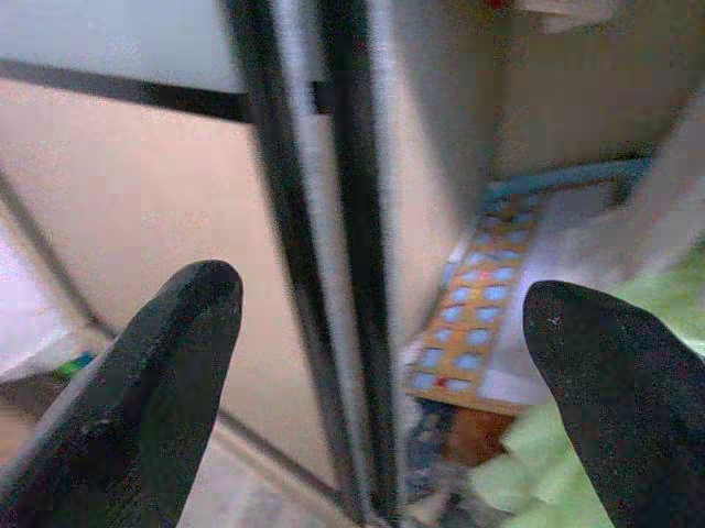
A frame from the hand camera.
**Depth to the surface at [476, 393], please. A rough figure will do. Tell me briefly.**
The distance between the lens and the surface at [476, 393] is 20 in.

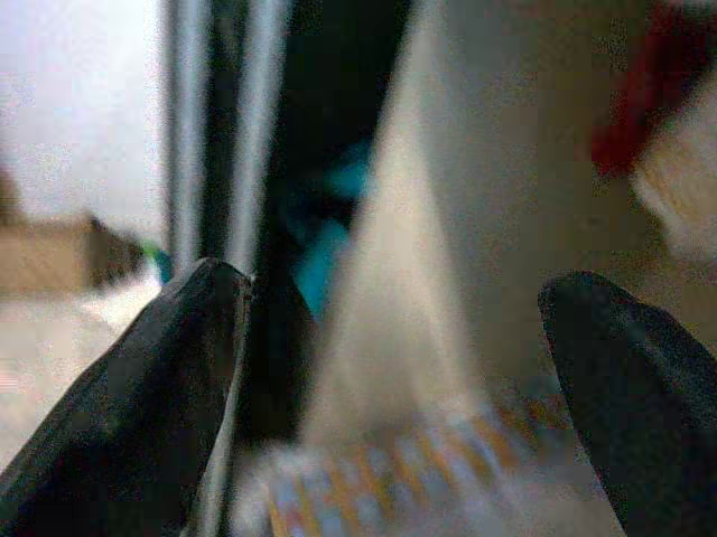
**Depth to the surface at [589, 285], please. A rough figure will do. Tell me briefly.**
The distance between the lens and the surface at [589, 285] is 3 in.

